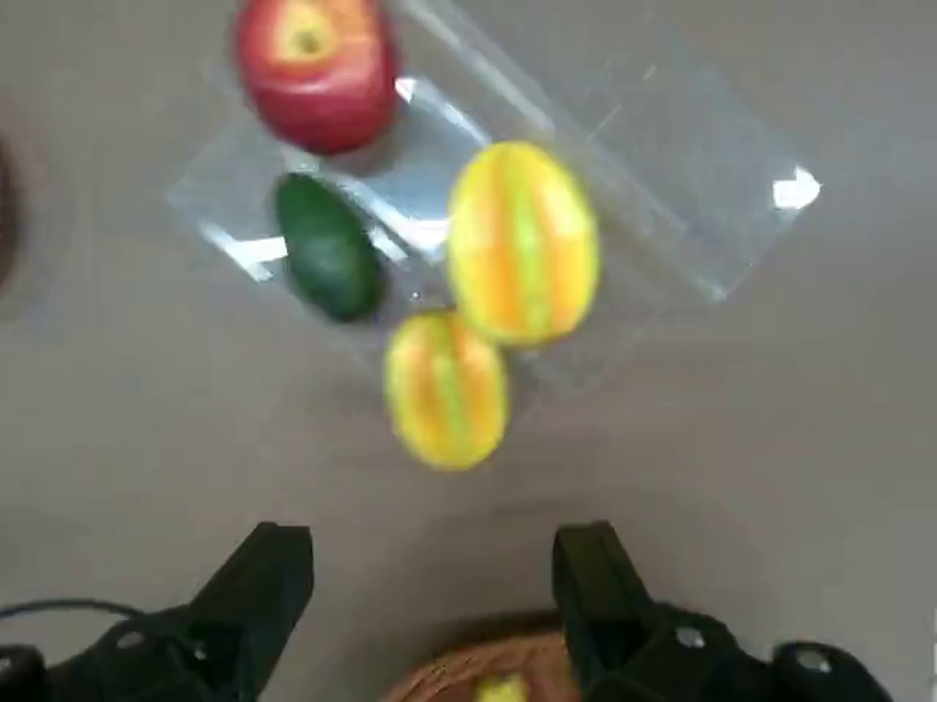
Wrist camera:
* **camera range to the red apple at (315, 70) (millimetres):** 245
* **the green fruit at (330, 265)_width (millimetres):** 50
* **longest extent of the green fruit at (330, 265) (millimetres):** 94
